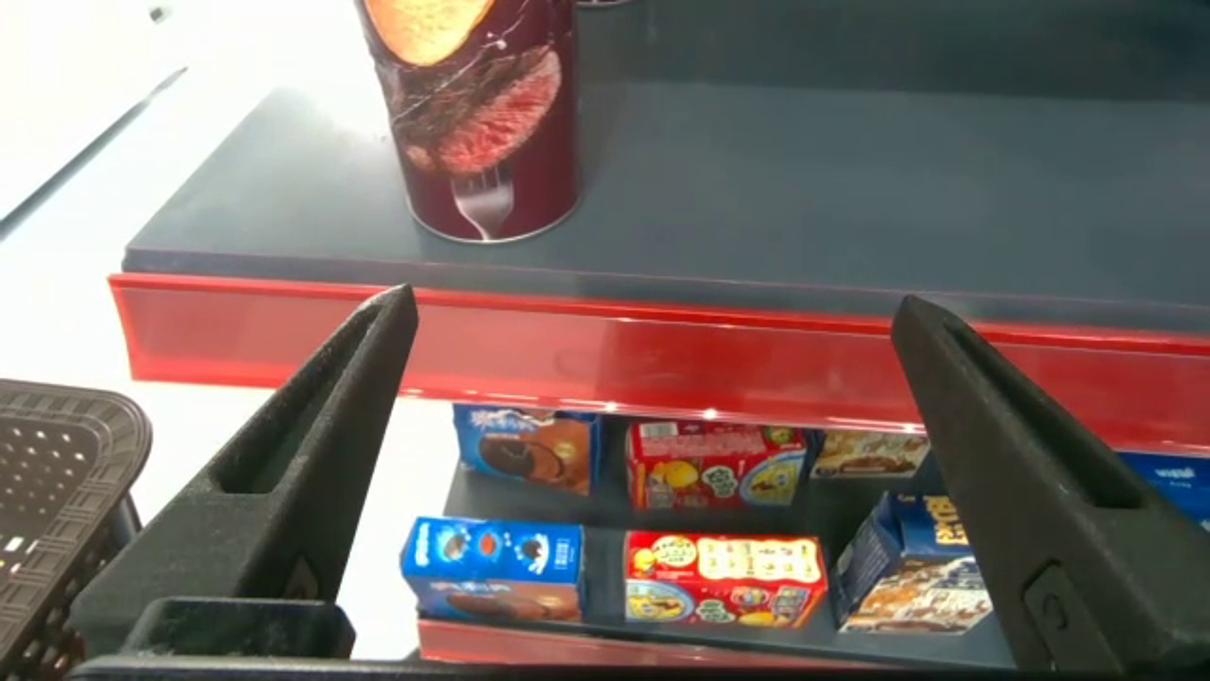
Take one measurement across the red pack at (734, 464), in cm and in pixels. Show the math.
Physical size ≈ 16.0 cm
Edge pixels: (628, 464), (804, 464)
Size in the image = 804 - 628 = 176 px
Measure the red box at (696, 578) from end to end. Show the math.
Physical size ≈ 15.5 cm
Edge pixels: (626, 577), (824, 582)
Size in the image = √((824 - 626)² + (582 - 577)²) = 198 px
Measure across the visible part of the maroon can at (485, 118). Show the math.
Physical size ≈ 6.0 cm
Edge pixels: (392, 122), (575, 116)
Size in the image = √((575 - 392)² + (122 - 116)²) = 183 px
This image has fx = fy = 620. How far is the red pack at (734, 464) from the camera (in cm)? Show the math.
Depth = focal length × physical size / size in the image = 620 × 16.0 / 176 = 56.4 cm
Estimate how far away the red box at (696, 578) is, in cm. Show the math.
Depth = focal length × physical size / size in the image = 620 × 15.5 / 198 = 48.5 cm
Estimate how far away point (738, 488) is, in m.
0.585
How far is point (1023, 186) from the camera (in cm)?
24.5
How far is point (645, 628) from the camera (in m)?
0.522
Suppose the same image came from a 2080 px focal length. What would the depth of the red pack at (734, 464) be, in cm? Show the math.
Depth = focal length × physical size / size in the image = 2080 × 16.0 / 176 = 189.1 cm
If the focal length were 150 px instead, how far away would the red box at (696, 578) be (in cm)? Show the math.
Depth = focal length × physical size / size in the image = 150 × 15.5 / 198 = 11.7 cm
